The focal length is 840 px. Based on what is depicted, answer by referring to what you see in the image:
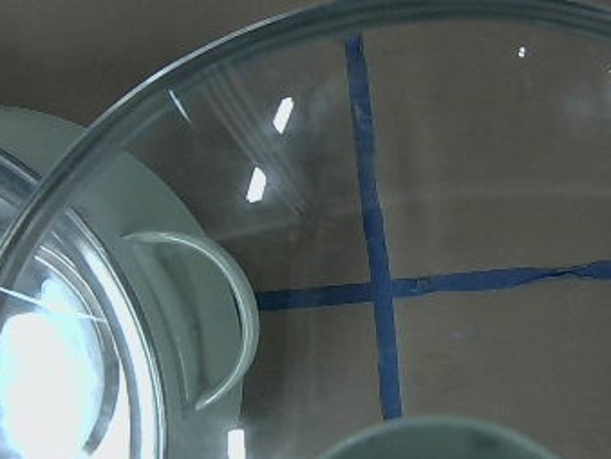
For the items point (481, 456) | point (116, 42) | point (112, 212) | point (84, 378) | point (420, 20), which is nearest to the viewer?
point (481, 456)

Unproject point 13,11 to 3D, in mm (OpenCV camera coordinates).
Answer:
(-149, -112, 442)

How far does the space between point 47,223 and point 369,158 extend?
0.740ft

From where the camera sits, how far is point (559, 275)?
1.343ft

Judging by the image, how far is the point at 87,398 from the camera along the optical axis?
0.37 meters

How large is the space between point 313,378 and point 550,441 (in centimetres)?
12.5

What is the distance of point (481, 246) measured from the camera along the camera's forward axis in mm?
414

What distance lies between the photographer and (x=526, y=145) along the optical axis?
40.6cm

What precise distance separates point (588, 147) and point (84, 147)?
270 millimetres

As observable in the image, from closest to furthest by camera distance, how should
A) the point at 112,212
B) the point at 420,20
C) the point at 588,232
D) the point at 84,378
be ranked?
the point at 420,20, the point at 112,212, the point at 84,378, the point at 588,232

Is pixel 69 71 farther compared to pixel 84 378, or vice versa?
pixel 69 71

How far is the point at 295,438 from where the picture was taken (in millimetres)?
438

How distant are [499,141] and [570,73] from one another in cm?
4.8

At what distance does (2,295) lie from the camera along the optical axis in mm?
220

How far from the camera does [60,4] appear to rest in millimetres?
438

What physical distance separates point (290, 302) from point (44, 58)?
17.8 cm

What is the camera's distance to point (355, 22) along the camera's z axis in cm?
20.3

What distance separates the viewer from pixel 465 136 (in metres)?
0.41

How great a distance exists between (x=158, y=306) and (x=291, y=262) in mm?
122

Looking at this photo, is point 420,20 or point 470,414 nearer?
point 420,20

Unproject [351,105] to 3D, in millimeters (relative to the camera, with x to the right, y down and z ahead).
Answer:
(23, -62, 419)

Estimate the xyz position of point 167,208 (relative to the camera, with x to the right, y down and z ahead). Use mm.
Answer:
(-59, -9, 364)

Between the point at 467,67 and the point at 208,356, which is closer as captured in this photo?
the point at 208,356
